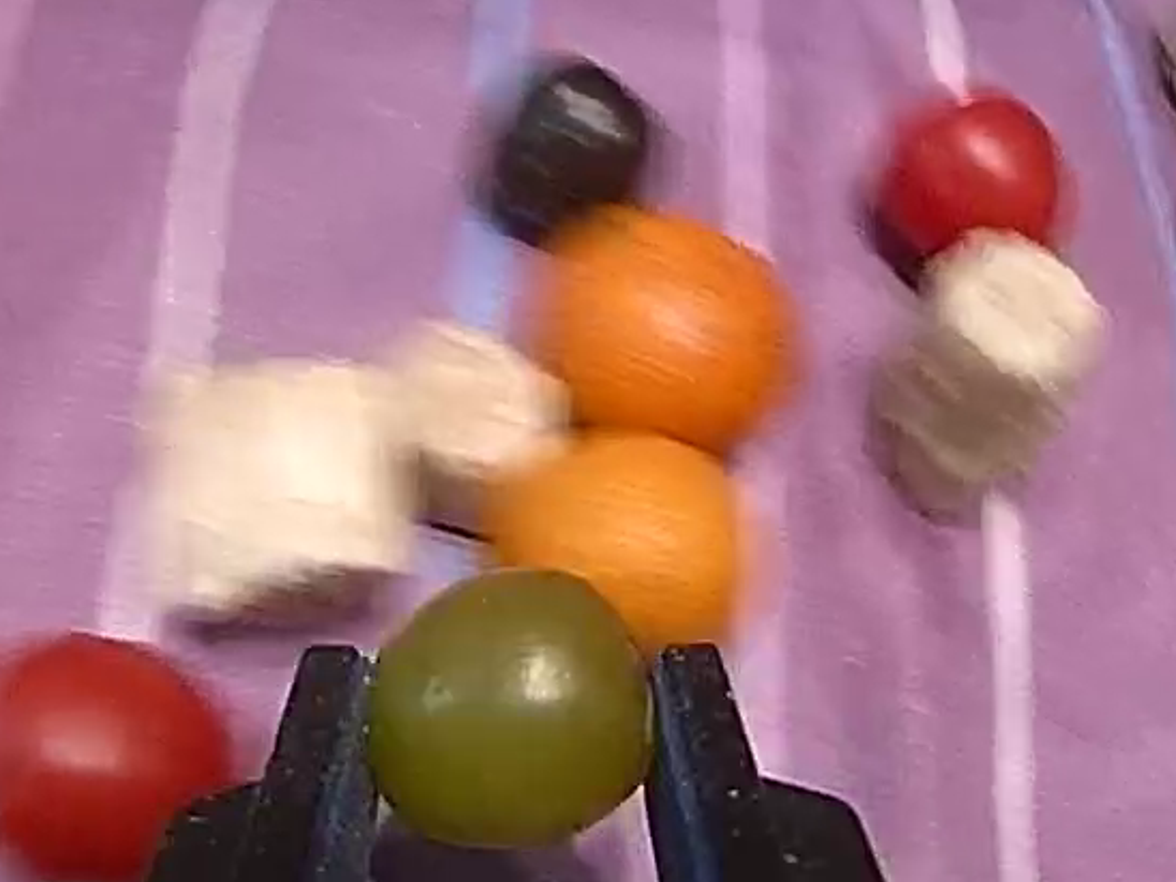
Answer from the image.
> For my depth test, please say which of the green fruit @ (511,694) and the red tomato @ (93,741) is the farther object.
the red tomato
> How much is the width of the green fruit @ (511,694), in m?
0.024 m
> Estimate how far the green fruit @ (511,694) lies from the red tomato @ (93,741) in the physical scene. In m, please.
0.054 m
